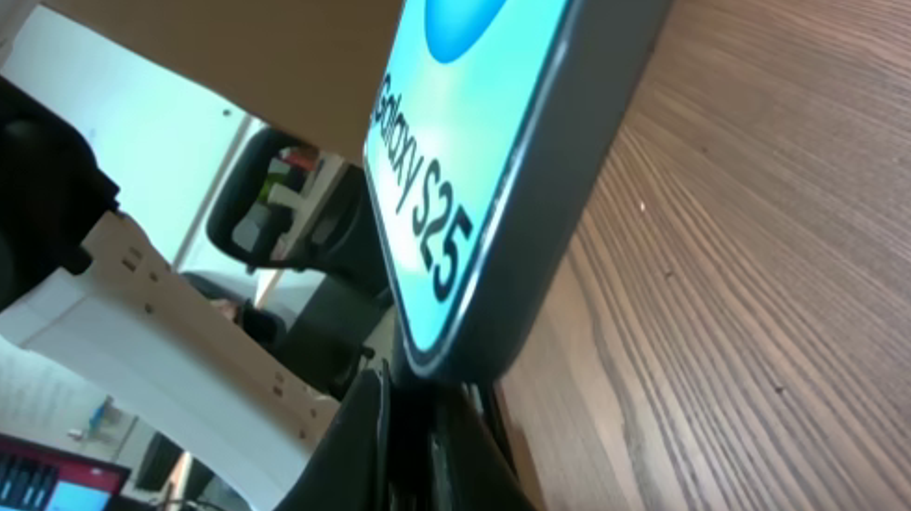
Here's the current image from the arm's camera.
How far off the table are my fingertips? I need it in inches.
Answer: 9.8 in
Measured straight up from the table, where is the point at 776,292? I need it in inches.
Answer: 0.0 in
